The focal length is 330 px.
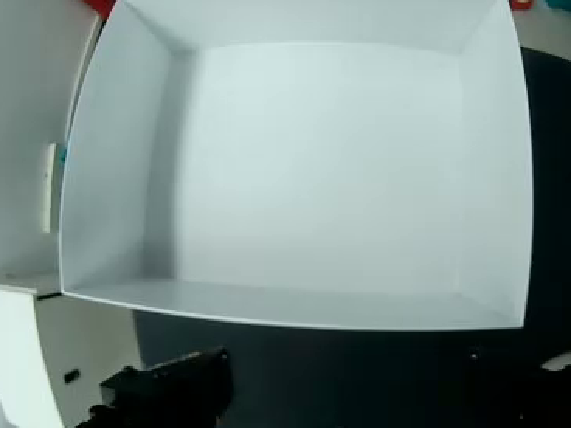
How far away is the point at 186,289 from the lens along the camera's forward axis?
31.0 centimetres

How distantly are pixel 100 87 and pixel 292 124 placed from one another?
0.215 meters

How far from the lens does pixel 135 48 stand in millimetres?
316

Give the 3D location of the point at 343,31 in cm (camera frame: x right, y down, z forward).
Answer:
(5.7, -21.1, 33.2)

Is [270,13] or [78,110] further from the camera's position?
[270,13]

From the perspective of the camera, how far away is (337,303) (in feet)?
0.888

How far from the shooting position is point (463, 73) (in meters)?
0.319

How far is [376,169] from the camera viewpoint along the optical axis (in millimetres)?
337

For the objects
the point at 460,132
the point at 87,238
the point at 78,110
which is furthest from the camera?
the point at 460,132

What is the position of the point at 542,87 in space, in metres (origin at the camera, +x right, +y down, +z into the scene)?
(0.321, -0.177, 0.307)

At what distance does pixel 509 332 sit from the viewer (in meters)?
0.296

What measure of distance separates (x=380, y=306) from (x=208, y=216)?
0.696 feet

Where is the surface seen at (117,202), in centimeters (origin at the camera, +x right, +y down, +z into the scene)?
(-18.6, -1.6, 32.7)

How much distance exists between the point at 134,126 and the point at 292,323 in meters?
0.288

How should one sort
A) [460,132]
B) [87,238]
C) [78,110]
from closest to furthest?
1. [78,110]
2. [87,238]
3. [460,132]

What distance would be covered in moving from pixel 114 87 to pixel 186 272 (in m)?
0.223

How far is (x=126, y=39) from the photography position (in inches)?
11.59

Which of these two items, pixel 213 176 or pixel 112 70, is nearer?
pixel 112 70

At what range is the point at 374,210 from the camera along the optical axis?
335 millimetres

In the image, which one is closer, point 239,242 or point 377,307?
point 377,307

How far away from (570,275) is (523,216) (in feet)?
0.718

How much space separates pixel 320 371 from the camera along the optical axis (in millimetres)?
332

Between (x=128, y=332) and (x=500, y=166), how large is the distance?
1.277m
